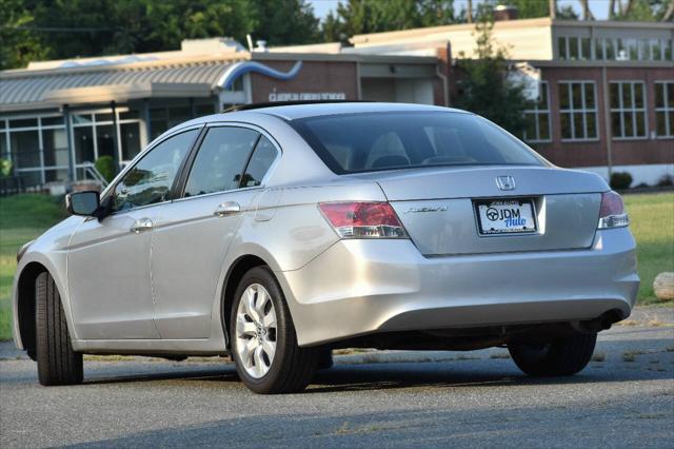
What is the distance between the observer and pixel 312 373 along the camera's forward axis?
27.9 feet

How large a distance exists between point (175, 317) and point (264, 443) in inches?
102

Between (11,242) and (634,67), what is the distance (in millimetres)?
39820

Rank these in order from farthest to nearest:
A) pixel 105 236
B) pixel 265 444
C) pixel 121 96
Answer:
1. pixel 121 96
2. pixel 105 236
3. pixel 265 444

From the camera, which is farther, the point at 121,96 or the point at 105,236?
the point at 121,96

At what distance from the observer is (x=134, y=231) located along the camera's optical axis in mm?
9734

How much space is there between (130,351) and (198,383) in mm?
472

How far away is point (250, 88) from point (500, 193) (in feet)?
149

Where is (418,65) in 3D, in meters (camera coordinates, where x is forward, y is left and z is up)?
(60.66, -3.10, 6.02)

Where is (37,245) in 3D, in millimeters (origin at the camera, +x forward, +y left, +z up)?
(10734, 2015, -138)

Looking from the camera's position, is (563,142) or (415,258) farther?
(563,142)

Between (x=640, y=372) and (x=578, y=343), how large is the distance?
393 mm

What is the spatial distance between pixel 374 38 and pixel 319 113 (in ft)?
231

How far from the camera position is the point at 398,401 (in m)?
8.09

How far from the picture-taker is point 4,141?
6153 cm

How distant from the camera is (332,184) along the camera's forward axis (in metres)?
8.27

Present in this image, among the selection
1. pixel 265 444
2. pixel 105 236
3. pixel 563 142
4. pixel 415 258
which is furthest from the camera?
pixel 563 142

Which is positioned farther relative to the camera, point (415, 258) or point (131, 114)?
point (131, 114)

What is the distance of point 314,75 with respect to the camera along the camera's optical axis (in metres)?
55.7

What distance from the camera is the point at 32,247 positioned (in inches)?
425

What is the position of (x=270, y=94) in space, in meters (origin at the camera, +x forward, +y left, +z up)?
(53.81, 2.25, 4.39)

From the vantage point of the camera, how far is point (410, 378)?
9.48 meters

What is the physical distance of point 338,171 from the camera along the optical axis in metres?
8.49
